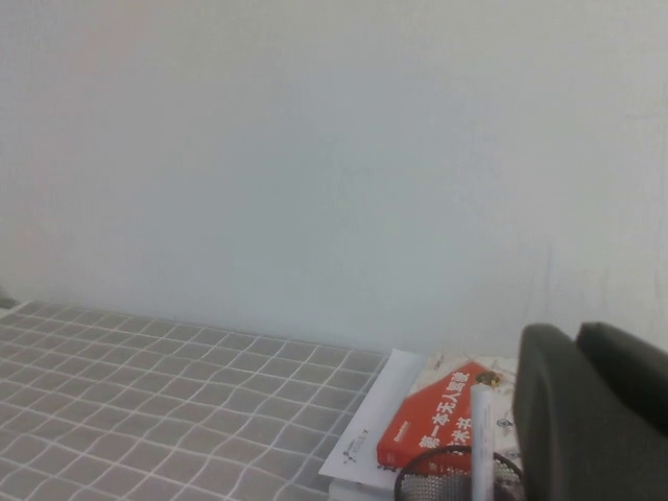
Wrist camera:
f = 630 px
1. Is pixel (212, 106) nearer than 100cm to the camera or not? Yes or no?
Yes
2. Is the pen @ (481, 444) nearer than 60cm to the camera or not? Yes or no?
Yes
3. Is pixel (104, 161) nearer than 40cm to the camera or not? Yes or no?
No
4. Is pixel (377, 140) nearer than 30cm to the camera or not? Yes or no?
No
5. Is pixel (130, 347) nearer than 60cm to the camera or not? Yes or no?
No
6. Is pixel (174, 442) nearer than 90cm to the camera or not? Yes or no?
Yes
